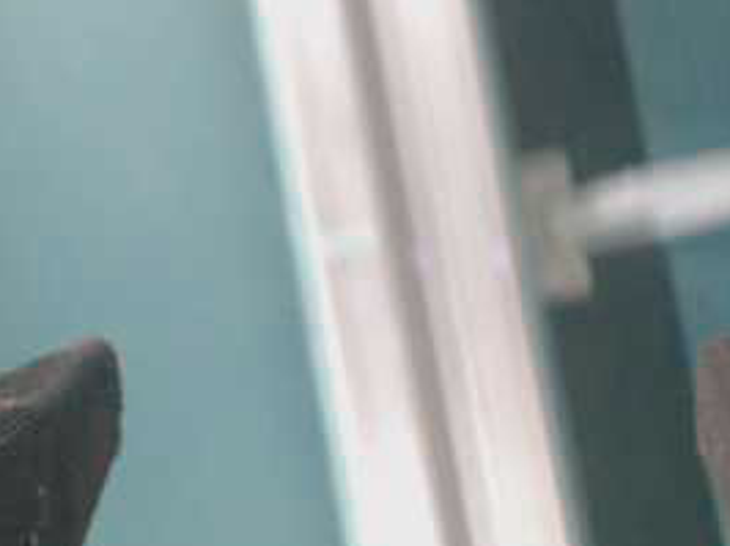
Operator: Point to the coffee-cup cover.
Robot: I can't find the coffee-cup cover in this picture.
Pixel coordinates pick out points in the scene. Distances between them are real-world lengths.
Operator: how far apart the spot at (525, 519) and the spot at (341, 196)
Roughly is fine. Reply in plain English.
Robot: Measured in 3D, the distance from the spot at (525, 519) to the spot at (341, 196) is 5 cm.
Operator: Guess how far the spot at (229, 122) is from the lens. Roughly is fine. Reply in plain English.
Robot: In camera coordinates, the spot at (229, 122) has a depth of 32 cm.
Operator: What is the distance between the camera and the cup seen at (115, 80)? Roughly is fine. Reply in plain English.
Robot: I can't see the cup here.
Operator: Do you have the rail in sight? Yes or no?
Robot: Yes
